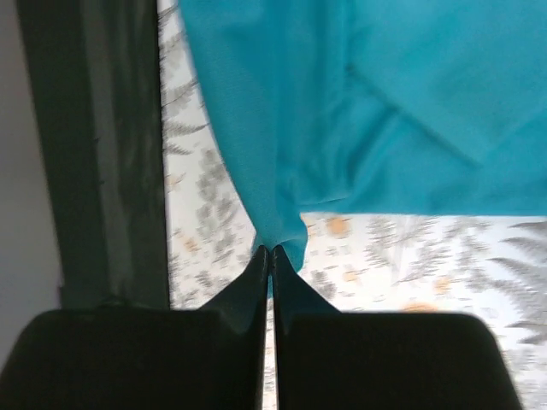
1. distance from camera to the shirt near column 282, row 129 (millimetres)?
251 millimetres
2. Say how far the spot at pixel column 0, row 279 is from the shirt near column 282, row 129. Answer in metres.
0.357 metres
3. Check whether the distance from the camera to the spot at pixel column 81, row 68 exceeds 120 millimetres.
Yes
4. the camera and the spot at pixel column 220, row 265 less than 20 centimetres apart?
No
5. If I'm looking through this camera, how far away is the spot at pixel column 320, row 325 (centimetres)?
3.3 centimetres
